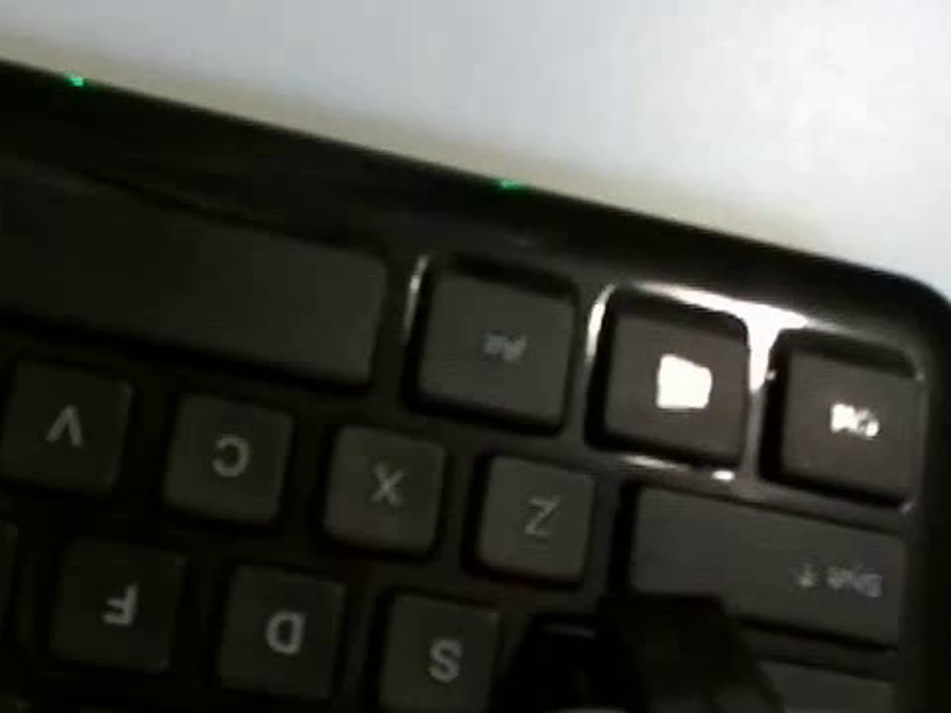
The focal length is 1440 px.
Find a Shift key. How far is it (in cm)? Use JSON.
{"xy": [802, 576], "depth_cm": 18.1}
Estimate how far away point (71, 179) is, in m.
0.172
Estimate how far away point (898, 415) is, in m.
0.187
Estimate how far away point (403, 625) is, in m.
0.170
